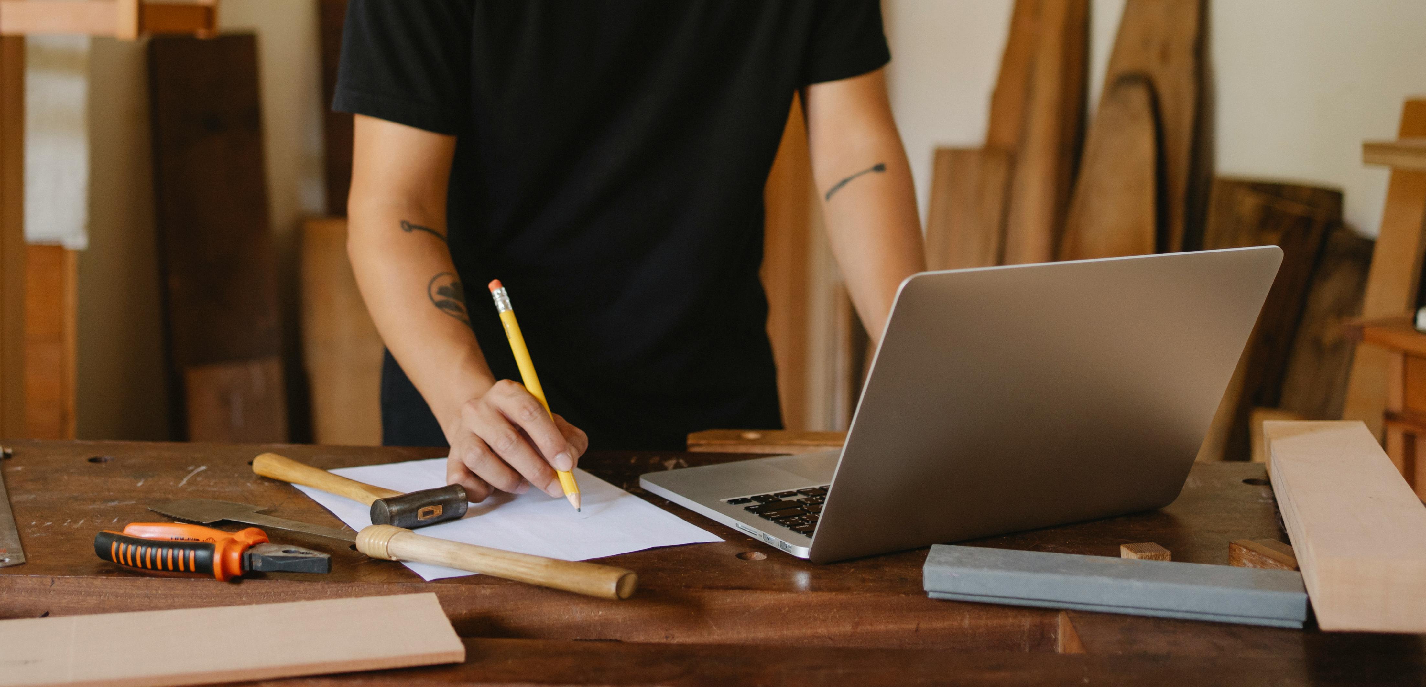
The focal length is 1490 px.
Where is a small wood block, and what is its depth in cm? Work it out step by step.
Position in the image: (763, 441)
Opposite edges: (689, 441), (846, 441)
Apparent size = 846 − 689 = 157 px
Actual size ≈ 12.7 cm
Depth = focal length × actual size ÷ apparent size = 1490 × 12.7 ÷ 157 = 120.5 cm
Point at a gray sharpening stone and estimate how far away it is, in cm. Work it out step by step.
Position in the image: (1118, 585)
Opposite edges: (924, 570), (1306, 602)
Apparent size = √((1306 − 924)² + (602 − 570)²) = 383 px
Actual size ≈ 20.0 cm
Depth = focal length × actual size ÷ apparent size = 1490 × 20.0 ÷ 383 = 77.8 cm
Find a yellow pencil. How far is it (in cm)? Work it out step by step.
Position in the image: (528, 374)
Opposite edges: (496, 280), (579, 508)
Apparent size = √((579 − 496)² + (508 − 280)²) = 243 px
Actual size ≈ 16.0 cm
Depth = focal length × actual size ÷ apparent size = 1490 × 16.0 ÷ 243 = 98.1 cm
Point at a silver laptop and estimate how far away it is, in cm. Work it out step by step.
Position in the image: (1010, 406)
Opposite edges: (719, 520), (1267, 292)
Apparent size = √((1267 − 719)² + (520 − 292)²) = 594 px
Actual size ≈ 33.2 cm
Depth = focal length × actual size ÷ apparent size = 1490 × 33.2 ÷ 594 = 83.3 cm
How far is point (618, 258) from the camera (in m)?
1.319
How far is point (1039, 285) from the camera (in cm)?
77.5
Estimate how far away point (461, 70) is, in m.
1.218
